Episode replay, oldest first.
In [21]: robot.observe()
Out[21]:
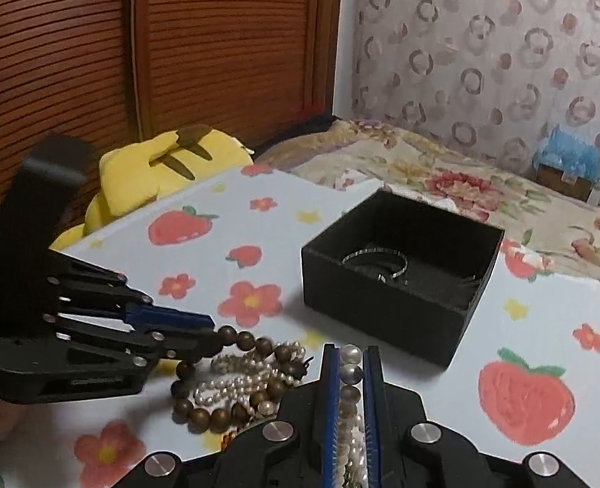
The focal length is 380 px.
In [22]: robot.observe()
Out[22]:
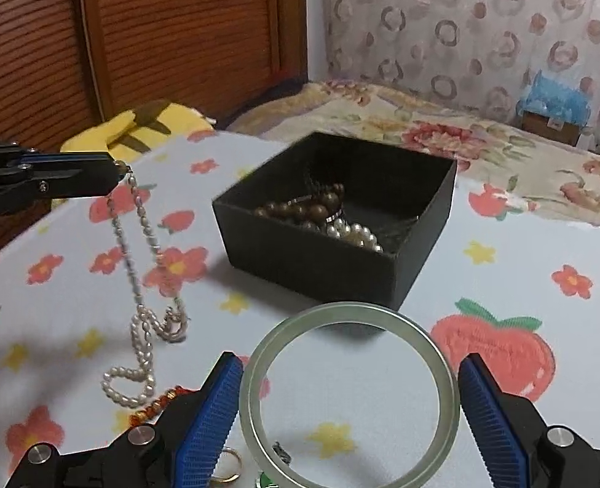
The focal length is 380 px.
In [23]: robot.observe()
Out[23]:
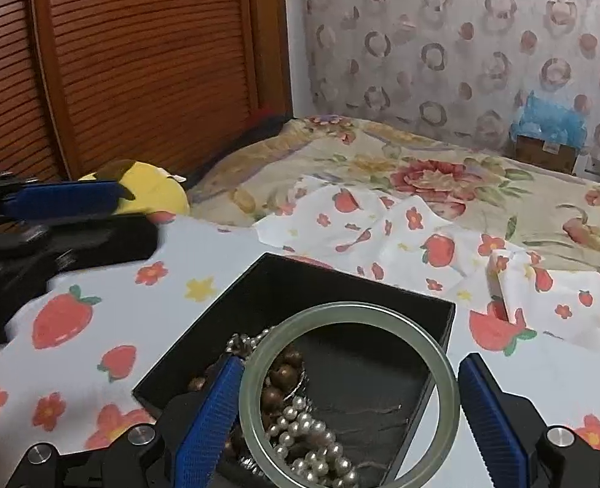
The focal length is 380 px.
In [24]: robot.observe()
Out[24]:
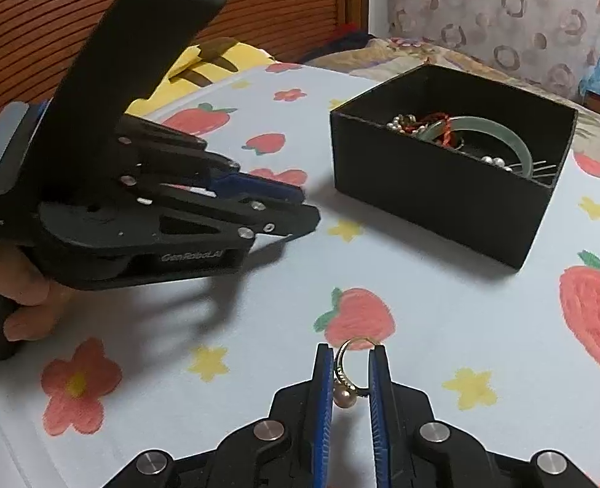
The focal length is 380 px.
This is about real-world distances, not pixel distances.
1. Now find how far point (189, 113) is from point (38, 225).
30.7 centimeters
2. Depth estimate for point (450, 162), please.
17.3 centimeters
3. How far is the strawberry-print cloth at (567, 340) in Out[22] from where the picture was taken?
19.0 centimeters
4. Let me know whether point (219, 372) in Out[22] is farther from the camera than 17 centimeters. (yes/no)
no
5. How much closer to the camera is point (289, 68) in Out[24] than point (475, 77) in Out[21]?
133.9 centimeters
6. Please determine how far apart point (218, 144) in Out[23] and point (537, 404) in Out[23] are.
118.7 centimeters
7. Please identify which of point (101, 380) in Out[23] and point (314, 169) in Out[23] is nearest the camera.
point (101, 380) in Out[23]
